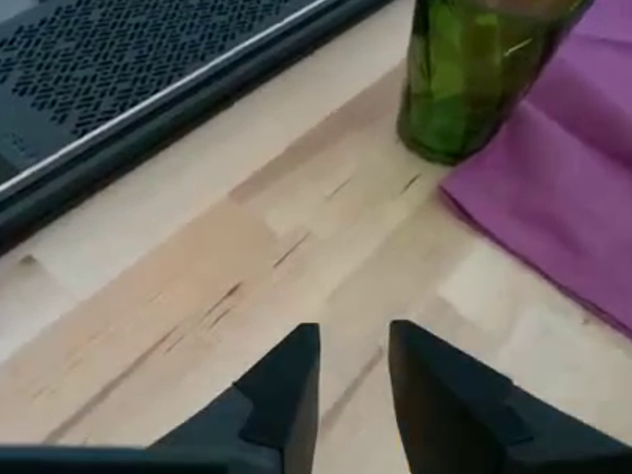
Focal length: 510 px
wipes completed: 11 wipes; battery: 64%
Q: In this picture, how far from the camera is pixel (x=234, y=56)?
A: Roughly 34.7 cm from the viewpoint.
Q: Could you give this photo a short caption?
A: A robot's dark gripper hovers over a wooden surface with a green glass container and a purple cloth.
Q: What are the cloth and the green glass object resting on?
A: A light wooden surface
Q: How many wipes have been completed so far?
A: So far, 11 wipes have been completed.
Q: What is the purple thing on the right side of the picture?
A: A piece of cloth
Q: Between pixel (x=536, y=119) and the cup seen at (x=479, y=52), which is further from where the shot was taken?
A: Pixel (x=536, y=119), by depth.
